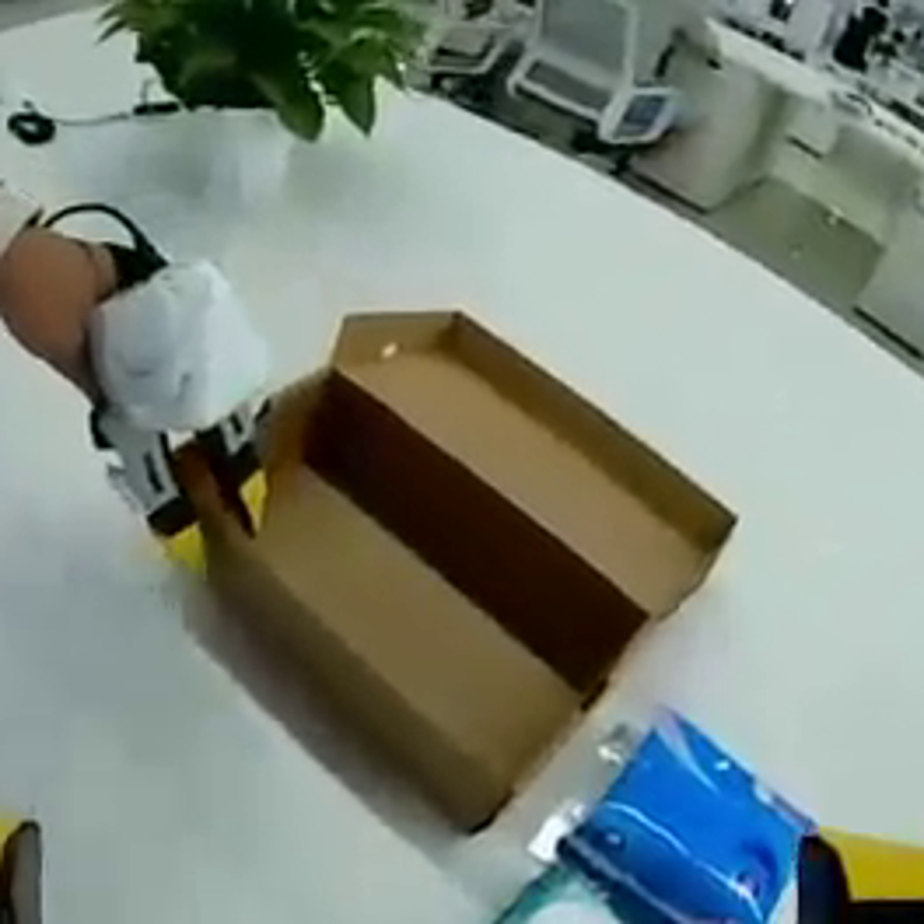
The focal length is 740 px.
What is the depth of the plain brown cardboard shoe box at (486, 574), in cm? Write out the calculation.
True size ≈ 30.1 cm
Edges: (282, 397), (607, 679)
Apparent size = √((607 - 282)² + (679 - 397)²) = 430 px
Distance from the camera = focal length · true size / apparent size = 740 · 30.1 / 430 = 51.8 cm
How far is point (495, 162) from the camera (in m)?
1.048
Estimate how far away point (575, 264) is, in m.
0.870
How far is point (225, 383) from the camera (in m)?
0.334
